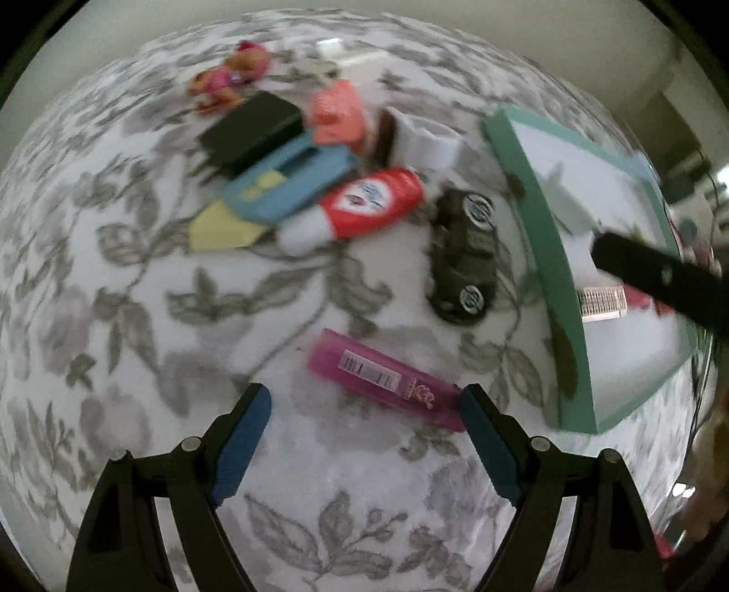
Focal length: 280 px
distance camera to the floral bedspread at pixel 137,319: 11.2 cm
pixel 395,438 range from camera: 11.6 cm
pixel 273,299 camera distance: 12.3 cm
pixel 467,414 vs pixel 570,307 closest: Pixel 467,414
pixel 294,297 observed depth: 12.4 cm
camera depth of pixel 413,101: 16.5 cm
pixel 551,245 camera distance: 13.1 cm
